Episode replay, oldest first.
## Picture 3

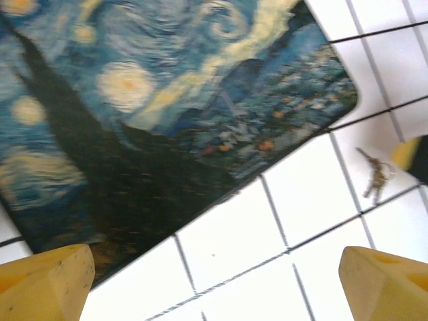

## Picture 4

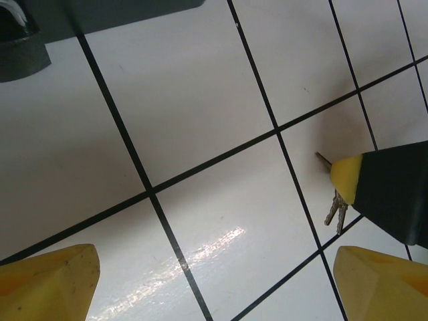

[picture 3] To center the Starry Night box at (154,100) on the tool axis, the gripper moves 37 mm to the left and 34 mm up.
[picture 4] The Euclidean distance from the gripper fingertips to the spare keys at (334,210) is 152 mm.
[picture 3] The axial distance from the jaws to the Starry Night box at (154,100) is 91 mm.
